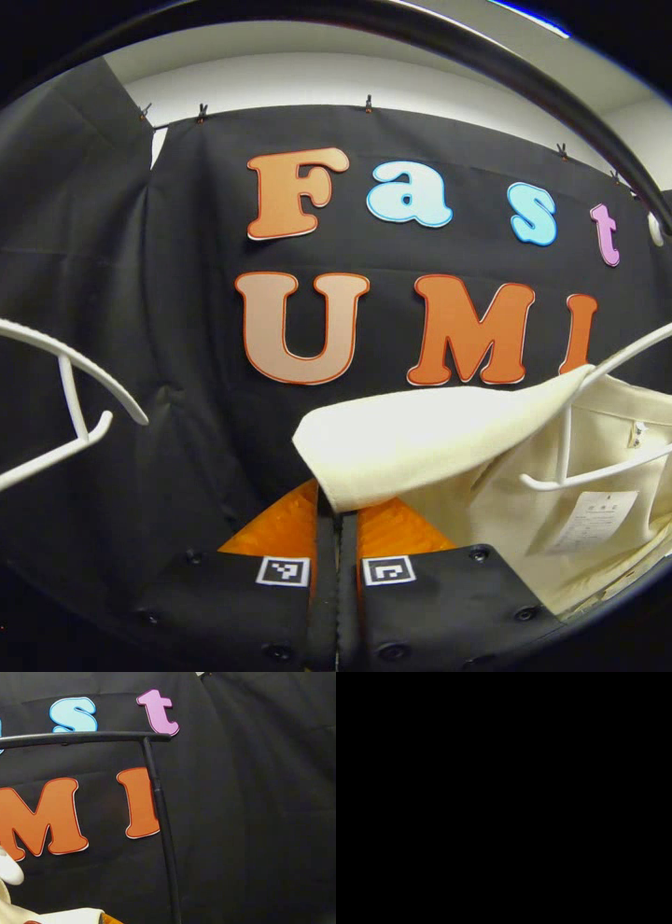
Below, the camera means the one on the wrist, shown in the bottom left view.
Between the spot at pixel (101, 814) and the spot at pixel (199, 697), the lens is nearest to the spot at pixel (101, 814).
Measured in 3D, the distance from the spot at pixel (192, 678) to the spot at pixel (158, 878) is 49 inches.
The spot at pixel (112, 763) and the spot at pixel (101, 814) sit about 9 inches from each other.
The camera depth at the spot at pixel (187, 733) is 41 inches.
The distance between the lens and the spot at pixel (112, 763) is 34 inches.
